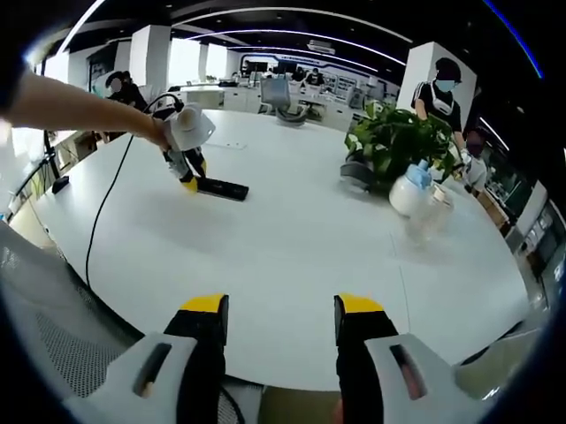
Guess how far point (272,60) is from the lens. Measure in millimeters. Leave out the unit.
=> 4049
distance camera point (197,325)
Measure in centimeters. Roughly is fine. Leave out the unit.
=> 7
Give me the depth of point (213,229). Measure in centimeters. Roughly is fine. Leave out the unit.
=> 33
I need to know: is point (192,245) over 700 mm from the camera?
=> no
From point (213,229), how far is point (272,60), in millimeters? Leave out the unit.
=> 5779
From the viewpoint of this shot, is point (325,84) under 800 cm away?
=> yes
